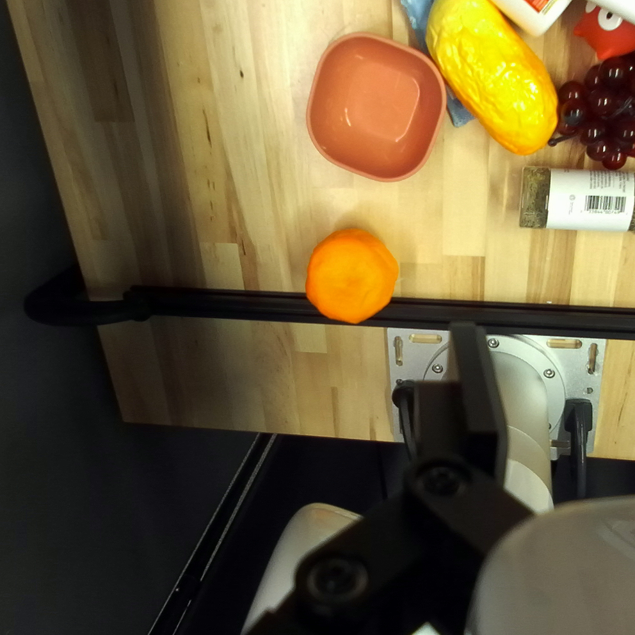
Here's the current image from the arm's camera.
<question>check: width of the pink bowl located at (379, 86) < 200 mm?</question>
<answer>Yep.</answer>
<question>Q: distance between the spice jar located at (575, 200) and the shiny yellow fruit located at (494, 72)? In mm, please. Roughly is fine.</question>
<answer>About 102 mm.</answer>
